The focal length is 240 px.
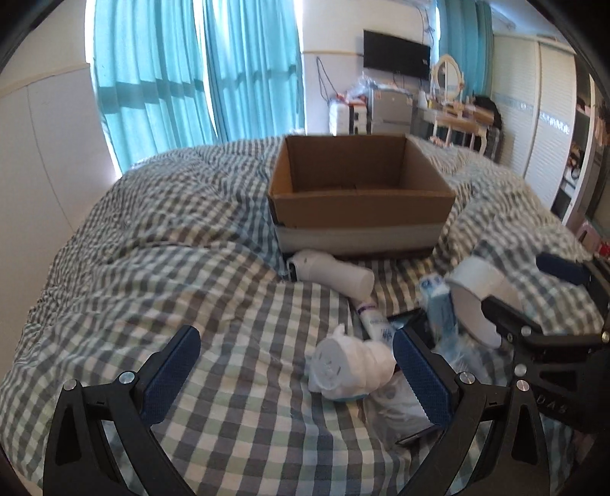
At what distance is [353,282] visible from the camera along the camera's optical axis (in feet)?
0.748

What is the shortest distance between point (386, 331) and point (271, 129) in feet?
8.112

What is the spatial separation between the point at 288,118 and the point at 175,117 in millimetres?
1254

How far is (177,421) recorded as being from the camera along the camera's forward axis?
0.311 feet

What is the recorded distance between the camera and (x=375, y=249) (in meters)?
0.287

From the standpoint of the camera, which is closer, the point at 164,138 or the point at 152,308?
the point at 152,308

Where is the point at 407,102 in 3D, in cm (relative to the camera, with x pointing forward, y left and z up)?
(156.7, -99.9, 141.9)

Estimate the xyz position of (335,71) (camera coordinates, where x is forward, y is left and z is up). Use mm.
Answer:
(1674, -374, 1809)

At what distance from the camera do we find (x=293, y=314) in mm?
206

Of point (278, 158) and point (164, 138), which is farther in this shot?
point (164, 138)

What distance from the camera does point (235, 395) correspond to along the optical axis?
0.119m

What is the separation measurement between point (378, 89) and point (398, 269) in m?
1.972

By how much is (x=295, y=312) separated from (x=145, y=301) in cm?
13.0

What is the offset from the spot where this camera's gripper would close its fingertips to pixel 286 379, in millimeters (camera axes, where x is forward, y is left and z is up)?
(19, 7, -48)

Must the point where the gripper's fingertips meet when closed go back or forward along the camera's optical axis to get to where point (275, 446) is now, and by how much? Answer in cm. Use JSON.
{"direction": "back", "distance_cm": 3.7}

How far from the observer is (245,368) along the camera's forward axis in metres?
0.139

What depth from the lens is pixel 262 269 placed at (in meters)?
0.258

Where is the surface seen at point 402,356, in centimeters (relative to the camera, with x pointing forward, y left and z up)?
(9.1, -4.8, -4.3)

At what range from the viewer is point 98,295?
0.161 metres

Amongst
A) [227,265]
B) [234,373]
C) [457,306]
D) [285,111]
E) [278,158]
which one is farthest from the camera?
[285,111]

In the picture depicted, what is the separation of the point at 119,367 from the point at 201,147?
0.775 meters

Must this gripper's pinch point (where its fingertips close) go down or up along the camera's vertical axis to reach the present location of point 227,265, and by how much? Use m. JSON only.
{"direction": "up", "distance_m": 0.030}

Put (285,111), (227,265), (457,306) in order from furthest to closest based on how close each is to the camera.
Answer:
(285,111)
(227,265)
(457,306)

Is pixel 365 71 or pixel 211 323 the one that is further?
pixel 365 71

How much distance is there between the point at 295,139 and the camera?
0.354 m

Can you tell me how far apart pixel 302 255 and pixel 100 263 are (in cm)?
33.8

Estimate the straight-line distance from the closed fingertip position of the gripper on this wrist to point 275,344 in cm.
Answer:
5.1
